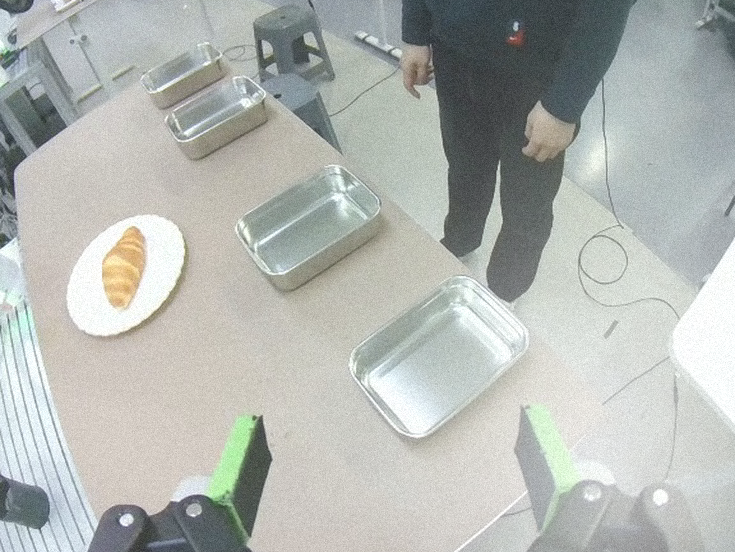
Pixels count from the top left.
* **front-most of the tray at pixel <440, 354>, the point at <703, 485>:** tray at pixel <440, 354>
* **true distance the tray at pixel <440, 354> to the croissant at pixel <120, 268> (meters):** 0.479
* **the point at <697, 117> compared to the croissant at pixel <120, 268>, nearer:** croissant at pixel <120, 268>
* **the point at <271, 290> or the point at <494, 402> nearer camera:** point at <494, 402>
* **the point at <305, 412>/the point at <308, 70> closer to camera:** point at <305, 412>
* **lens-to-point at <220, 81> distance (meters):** 0.942
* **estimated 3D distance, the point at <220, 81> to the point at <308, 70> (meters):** 1.600
